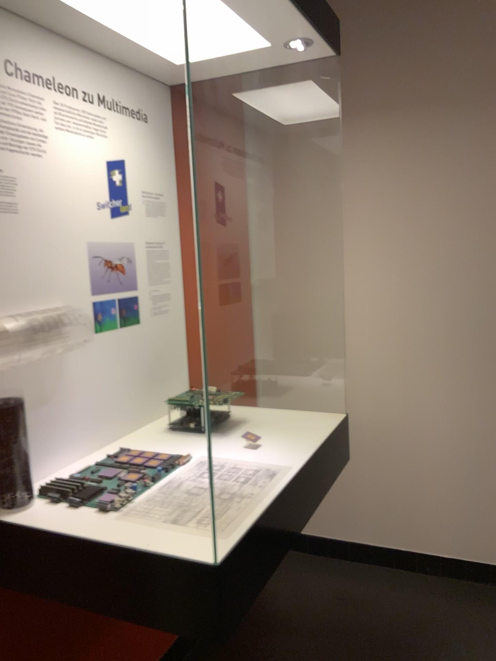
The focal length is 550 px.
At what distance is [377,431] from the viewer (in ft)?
8.00

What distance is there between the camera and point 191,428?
64.0 inches

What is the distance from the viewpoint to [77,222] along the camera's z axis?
1457 mm

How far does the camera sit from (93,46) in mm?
1445

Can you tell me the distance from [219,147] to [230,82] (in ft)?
1.04

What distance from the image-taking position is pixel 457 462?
7.62ft

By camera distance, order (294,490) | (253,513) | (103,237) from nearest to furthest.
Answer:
(253,513), (294,490), (103,237)

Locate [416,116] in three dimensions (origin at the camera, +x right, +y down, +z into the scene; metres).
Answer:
(0.67, -0.82, 2.20)

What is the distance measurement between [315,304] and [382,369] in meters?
0.41

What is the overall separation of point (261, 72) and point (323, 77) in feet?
0.63

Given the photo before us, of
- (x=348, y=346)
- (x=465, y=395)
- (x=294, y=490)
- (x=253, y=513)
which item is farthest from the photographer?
(x=348, y=346)

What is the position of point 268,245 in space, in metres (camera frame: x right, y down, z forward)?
(0.10, -0.36, 2.54)

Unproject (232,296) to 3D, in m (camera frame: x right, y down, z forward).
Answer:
(-0.06, -0.11, 2.40)

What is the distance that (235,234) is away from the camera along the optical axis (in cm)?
236

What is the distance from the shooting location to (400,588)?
2.30 meters

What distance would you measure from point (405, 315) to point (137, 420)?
122 centimetres

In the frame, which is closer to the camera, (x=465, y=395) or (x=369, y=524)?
(x=465, y=395)

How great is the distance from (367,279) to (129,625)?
1581 millimetres

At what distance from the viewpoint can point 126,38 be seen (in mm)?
993

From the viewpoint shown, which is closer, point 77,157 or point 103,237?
point 77,157

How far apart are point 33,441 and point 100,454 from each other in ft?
0.68

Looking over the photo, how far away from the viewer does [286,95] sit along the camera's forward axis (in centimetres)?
181

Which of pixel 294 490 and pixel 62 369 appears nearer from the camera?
pixel 294 490
